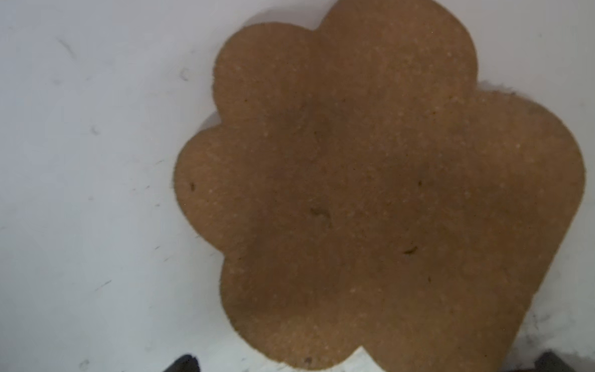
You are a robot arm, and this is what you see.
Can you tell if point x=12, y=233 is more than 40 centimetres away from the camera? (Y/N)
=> N.
